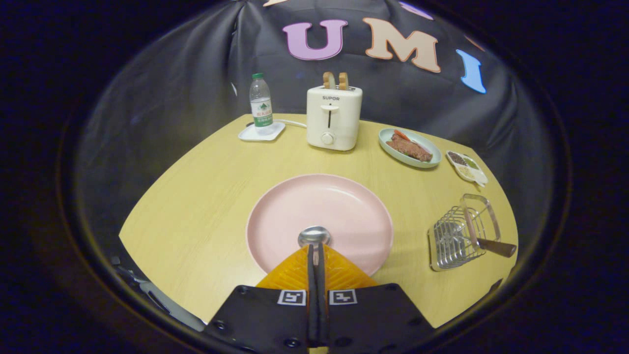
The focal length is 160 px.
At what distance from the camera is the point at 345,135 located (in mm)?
351

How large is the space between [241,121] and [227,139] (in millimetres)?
178

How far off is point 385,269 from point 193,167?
491 mm

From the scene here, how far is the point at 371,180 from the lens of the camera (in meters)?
0.321

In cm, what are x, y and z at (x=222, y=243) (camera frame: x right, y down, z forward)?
(-14.6, 10.4, 19.9)

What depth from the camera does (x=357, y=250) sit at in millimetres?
192

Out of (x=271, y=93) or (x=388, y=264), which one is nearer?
(x=388, y=264)

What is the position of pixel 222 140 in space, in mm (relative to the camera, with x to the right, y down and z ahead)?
(-311, -162, 441)

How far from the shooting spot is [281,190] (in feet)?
0.842

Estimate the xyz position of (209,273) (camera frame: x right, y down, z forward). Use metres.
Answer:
(-0.156, 0.147, 0.155)

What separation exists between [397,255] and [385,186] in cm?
16.4

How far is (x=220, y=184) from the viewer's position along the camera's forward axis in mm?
294

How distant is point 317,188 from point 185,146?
695mm

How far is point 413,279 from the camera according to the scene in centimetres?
15.7

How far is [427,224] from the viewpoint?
0.767ft

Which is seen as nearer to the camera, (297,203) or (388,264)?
(388,264)

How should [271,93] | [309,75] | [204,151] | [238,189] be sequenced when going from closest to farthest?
[238,189], [204,151], [309,75], [271,93]

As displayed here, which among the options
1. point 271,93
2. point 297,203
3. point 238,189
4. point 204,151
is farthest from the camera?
point 271,93

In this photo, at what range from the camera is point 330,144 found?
37.0 centimetres

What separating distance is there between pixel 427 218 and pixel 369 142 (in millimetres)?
299

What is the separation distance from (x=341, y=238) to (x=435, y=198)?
24.3 cm

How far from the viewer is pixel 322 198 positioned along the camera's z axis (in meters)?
0.263

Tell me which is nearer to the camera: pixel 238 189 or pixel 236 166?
pixel 238 189
